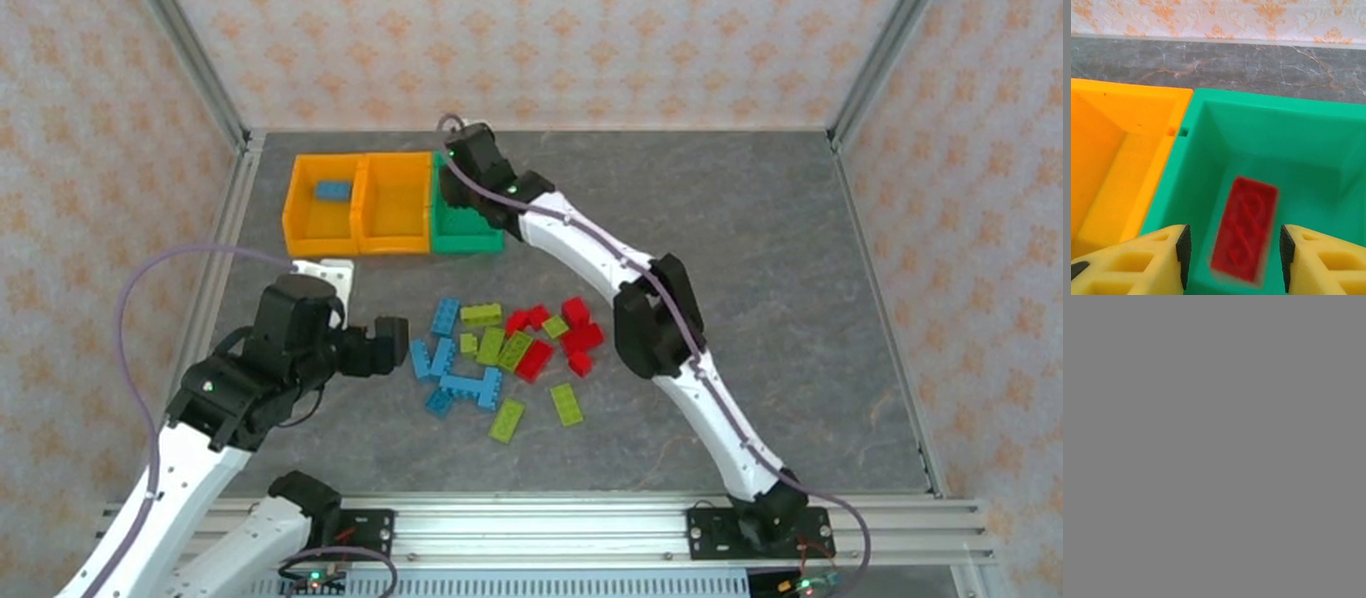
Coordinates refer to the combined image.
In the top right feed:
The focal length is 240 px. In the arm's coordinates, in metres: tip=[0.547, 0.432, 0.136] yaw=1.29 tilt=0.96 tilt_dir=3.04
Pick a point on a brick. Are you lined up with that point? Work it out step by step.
Brick: at (1244, 229)
Spot straight below the gripper: (1263, 251)
Gap right in the picture ≈ -0.013 m
Gap up in the picture ≈ 0.015 m
Picture right, in the arm's axes = (cos(yaw), sin(yaw)) = (cos(1.29), sin(1.29)) = (0.277, 0.961)
Picture up, in the arm's axes = (-sin(yaw), cos(yaw)) = (-0.961, 0.277)
Move = gap right × picture right + gap up × picture up = -0.013 × (0.277, 0.961) + 0.015 × (-0.961, 0.277) = (-0.018, -0.008) m
Goal = tip + move = (0.547, 0.432) + (-0.018, -0.008) = (0.529, 0.424) m
Length of the move = √((-0.018)² + (-0.008)²) = 0.01970 m
Lined up (within 0.02 m)? 0.01970 < 0.02, so yes
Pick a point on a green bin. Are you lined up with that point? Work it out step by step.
Green bin: at (1355, 131)
Spot straight below the gripper: (1263, 251)
Gap right in the picture ≈ 0.064 m
Gap up in the picture ≈ 0.061 m
Picture right, in the arm's axes = (cos(yaw), sin(yaw)) = (cos(1.29), sin(1.29)) = (0.277, 0.961)
Picture up, in the arm's axes = (-sin(yaw), cos(yaw)) = (-0.961, 0.277)
Move = gap right × picture right + gap up × picture up = 0.064 × (0.277, 0.961) + 0.061 × (-0.961, 0.277) = (-0.041, 0.078) m
Goal = tip + move = (0.547, 0.432) + (-0.041, 0.078) = (0.506, 0.510) m
Length of the move = √((-0.041)² + 0.078²) = 0.088 m
Lined up (within 0.02 m)? 0.088 ≥ 0.02, so no
